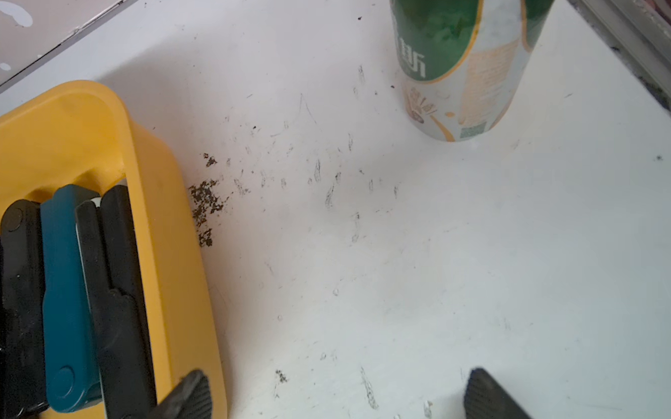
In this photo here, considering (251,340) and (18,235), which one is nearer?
(251,340)

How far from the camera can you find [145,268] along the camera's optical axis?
0.17m

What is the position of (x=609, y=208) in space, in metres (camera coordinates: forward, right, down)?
(0.187, 0.153, -0.001)

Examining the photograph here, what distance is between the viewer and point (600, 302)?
0.18m

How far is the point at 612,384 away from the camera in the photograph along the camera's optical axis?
0.567 feet

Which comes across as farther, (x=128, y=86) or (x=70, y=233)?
(x=128, y=86)

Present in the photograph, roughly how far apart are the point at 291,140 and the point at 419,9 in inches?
5.53

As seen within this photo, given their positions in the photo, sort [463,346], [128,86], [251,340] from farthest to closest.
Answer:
[128,86] > [251,340] > [463,346]

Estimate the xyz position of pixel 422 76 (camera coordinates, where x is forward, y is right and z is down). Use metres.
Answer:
(0.154, 0.041, -0.058)

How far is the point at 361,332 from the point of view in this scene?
20.8 cm

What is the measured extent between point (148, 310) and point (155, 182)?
76 mm

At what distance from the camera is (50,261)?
0.23 m

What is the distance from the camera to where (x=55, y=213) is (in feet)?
0.80

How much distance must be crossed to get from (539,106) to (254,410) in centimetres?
24.8

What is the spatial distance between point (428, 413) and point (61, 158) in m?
0.29

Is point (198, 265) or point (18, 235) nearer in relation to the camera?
point (198, 265)

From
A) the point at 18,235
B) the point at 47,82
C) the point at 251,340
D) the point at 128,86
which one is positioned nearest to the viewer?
the point at 251,340

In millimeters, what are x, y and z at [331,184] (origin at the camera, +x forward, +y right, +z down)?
(231, -2, -16)

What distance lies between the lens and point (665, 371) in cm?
16.8

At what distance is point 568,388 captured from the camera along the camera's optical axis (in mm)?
177

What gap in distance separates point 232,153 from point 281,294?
10.5 cm

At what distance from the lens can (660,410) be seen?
0.546 feet
